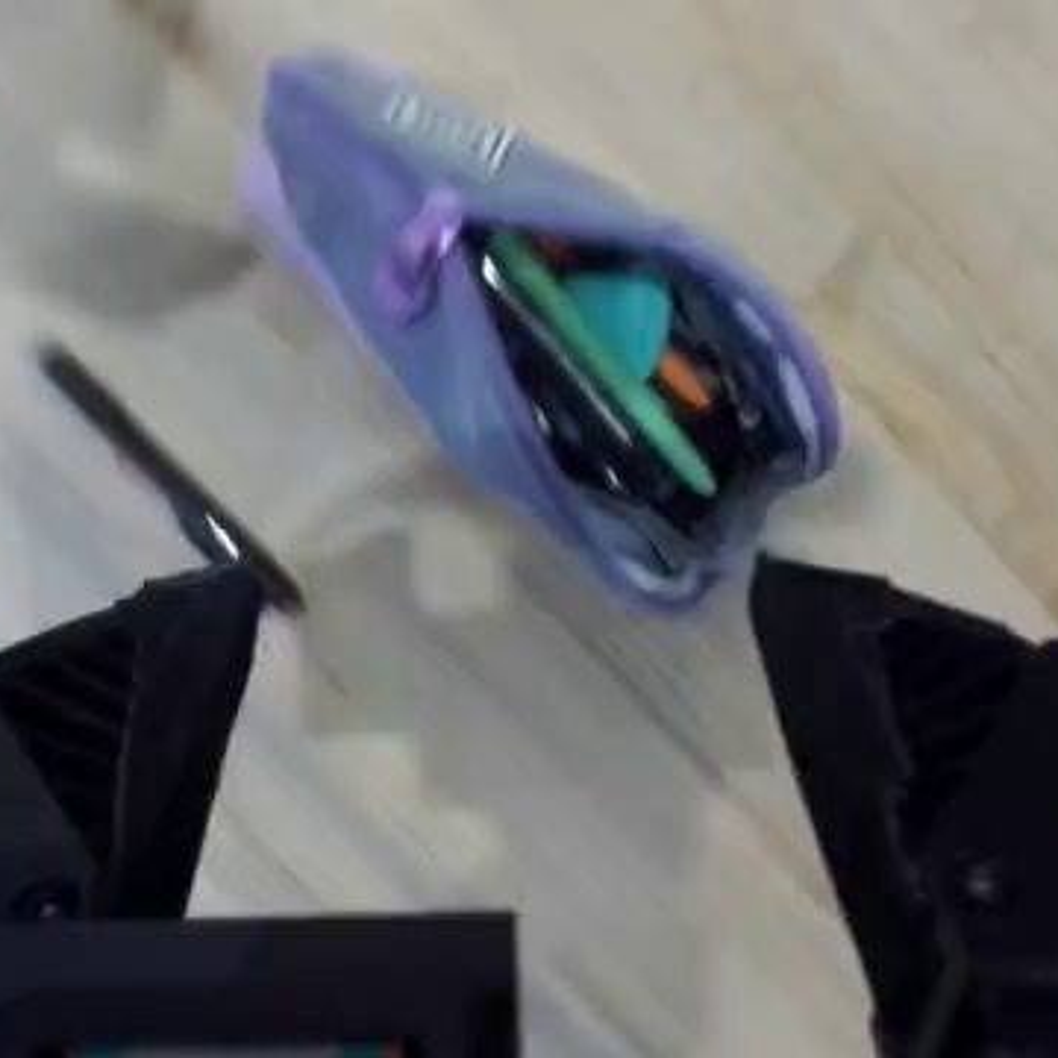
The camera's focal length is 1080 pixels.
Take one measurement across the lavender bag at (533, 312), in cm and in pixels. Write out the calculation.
Actual span ≈ 20.7 cm
Endpoints: (266, 103), (772, 500)
Span in the image = √((772 − 266)² + (500 − 103)²) = 643 px
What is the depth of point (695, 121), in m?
0.391
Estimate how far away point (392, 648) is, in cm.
39.7
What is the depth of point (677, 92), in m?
0.390
